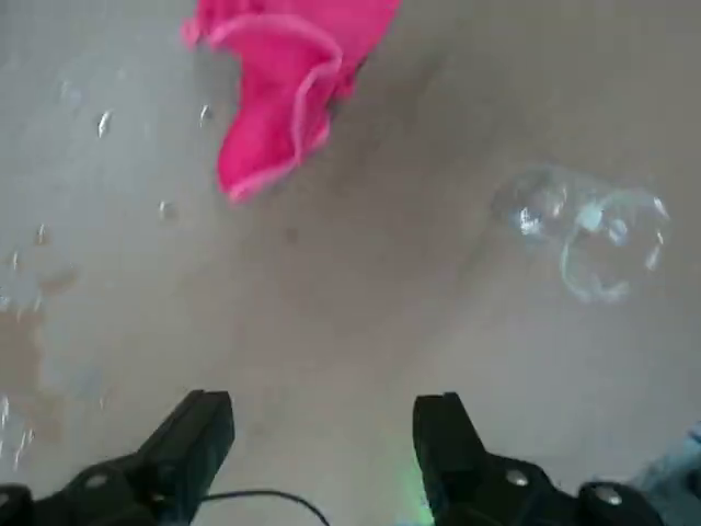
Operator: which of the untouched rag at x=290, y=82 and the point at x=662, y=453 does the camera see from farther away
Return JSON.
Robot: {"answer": "point at x=662, y=453"}
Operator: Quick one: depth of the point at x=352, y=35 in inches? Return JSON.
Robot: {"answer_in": 9.5}
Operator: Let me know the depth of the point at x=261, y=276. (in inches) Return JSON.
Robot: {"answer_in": 13.4}
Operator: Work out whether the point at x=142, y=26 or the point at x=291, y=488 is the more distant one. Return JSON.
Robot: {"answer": "point at x=291, y=488"}
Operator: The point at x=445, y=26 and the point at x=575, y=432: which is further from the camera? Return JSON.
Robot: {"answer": "point at x=575, y=432"}
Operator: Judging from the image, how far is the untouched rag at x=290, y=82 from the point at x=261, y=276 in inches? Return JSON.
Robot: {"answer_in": 6.1}
